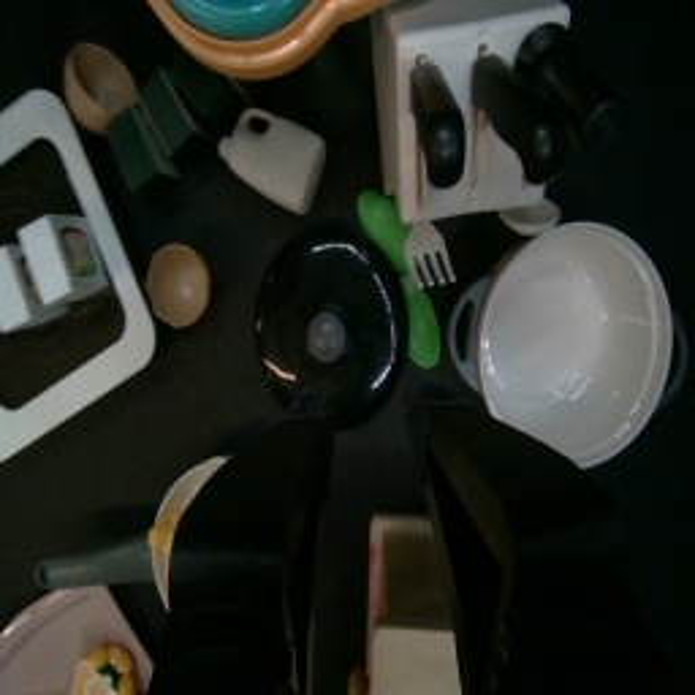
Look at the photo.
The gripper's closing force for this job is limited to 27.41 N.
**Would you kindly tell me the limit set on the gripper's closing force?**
The gripper's closing force is limited to 27.41 N.

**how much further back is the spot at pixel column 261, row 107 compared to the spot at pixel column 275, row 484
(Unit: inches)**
approx. 8.2in

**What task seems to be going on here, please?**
Possibly picking up toy kitchen items.

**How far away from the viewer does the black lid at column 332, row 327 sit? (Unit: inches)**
approx. 11.5in

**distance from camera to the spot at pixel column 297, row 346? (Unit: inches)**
approx. 12.3in

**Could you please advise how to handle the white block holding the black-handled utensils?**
Keep it upright and steady.

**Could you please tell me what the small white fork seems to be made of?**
It seems to be made of plastic.

